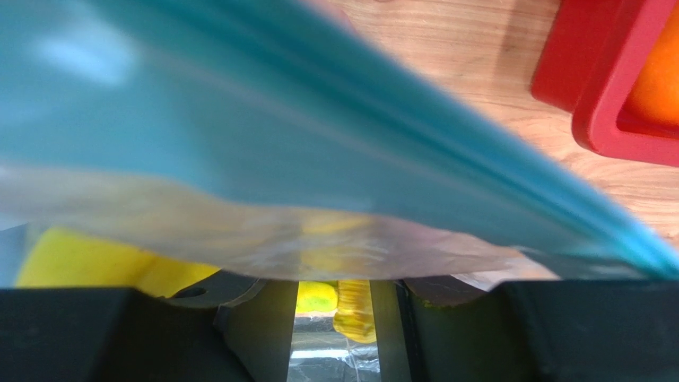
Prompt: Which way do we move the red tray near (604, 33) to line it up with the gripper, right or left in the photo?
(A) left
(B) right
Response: (A) left

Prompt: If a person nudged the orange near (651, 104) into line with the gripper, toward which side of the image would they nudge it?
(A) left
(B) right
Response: (A) left

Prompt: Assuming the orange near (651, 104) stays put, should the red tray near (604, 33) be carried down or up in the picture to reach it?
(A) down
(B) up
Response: (A) down

